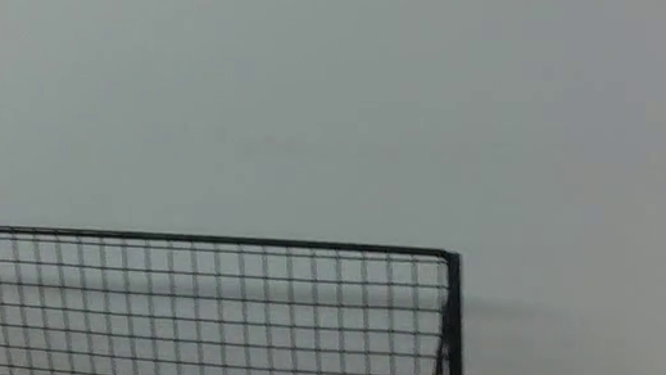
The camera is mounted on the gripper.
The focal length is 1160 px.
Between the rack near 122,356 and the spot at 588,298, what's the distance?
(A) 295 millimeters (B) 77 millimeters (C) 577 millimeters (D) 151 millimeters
(A) 295 millimeters
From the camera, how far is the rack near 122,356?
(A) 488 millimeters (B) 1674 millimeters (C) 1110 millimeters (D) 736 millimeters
(D) 736 millimeters
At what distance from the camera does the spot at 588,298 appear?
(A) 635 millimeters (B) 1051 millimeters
(A) 635 millimeters
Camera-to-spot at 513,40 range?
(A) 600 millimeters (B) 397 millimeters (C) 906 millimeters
(A) 600 millimeters
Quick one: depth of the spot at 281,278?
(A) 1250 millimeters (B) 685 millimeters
(B) 685 millimeters
